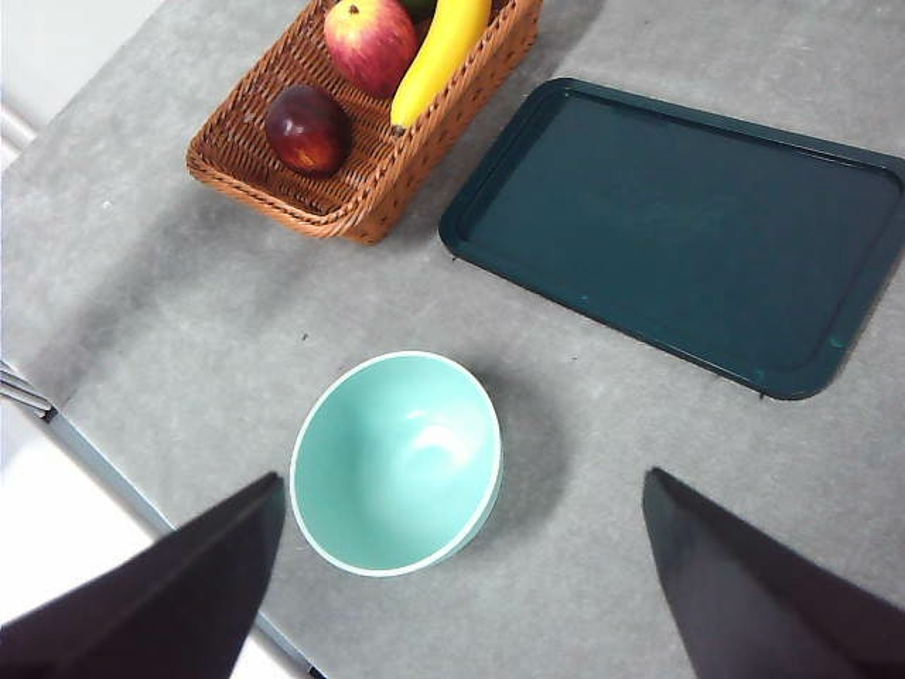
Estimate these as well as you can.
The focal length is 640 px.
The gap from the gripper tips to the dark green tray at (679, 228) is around 13 in.
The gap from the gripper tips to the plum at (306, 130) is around 16 in.
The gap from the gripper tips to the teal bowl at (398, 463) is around 11 in.
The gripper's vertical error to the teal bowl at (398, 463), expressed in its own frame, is 5 in down.
